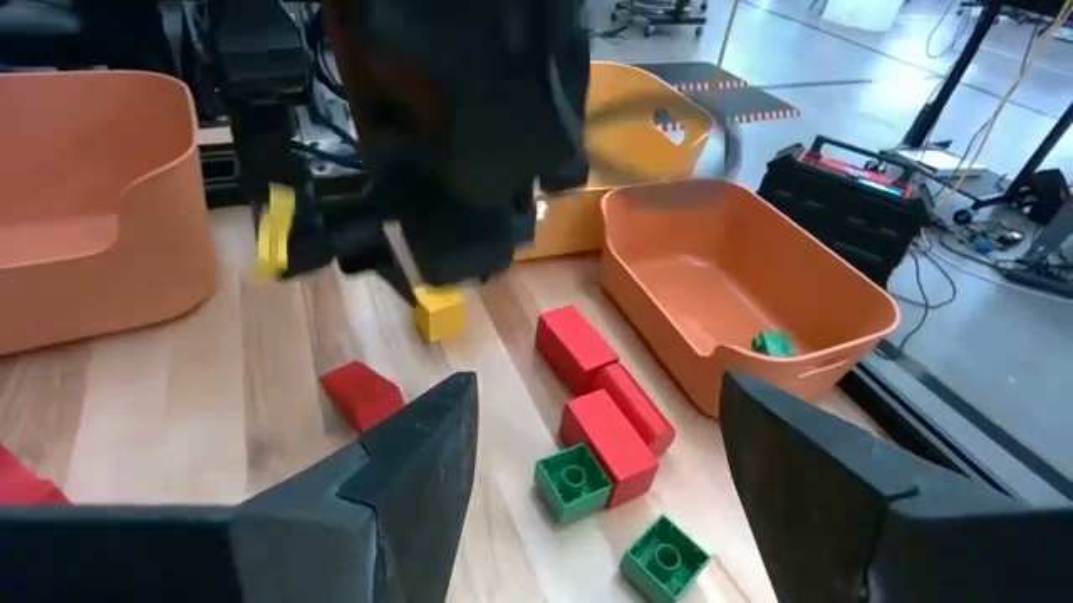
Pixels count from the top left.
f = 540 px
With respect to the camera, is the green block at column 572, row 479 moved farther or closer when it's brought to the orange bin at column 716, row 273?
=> Farther.
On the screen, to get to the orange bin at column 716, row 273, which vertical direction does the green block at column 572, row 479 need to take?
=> Up.
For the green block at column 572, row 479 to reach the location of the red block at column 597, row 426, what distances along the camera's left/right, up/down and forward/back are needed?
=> 0.015 m right; 0.029 m up; 0.010 m forward.
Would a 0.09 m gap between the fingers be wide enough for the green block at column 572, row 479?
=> Yes.
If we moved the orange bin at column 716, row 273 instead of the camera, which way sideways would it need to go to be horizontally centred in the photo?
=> Left.
